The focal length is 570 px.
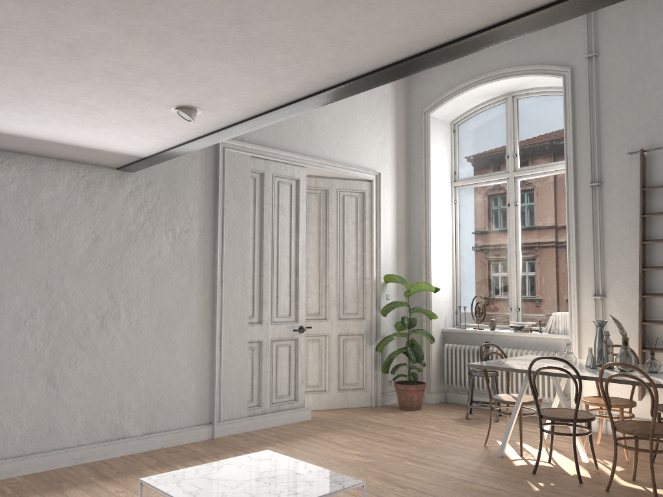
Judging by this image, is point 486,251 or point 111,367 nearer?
point 111,367

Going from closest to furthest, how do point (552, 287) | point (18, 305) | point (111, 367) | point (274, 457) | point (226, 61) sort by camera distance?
point (226, 61), point (274, 457), point (18, 305), point (111, 367), point (552, 287)

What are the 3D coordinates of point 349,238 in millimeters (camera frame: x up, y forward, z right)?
(186, 7123, 221)

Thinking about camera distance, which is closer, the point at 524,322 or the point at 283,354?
the point at 283,354

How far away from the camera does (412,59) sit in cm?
262

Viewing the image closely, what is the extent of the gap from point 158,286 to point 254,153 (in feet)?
5.68

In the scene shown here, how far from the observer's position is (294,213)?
252 inches

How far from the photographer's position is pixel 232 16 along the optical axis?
2.25 m

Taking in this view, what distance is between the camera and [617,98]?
19.1 ft

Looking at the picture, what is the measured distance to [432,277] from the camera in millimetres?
7401

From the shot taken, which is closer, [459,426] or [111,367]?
[111,367]

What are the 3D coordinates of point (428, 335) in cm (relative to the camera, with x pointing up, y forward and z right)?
(-98, 687, 117)

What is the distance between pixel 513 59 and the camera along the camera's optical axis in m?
6.69

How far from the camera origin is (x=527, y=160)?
7.05 m

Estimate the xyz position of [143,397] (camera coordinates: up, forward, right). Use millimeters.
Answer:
(-1265, 5056, -1656)

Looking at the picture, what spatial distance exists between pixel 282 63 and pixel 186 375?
138 inches

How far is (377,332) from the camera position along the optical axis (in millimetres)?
7151

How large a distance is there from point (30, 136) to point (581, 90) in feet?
17.3

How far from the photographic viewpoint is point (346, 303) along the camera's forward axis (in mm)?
7056

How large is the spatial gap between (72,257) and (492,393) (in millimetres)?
4956

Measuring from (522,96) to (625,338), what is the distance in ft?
12.1

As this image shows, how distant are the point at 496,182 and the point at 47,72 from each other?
224 inches

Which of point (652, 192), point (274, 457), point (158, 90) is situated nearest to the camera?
point (158, 90)
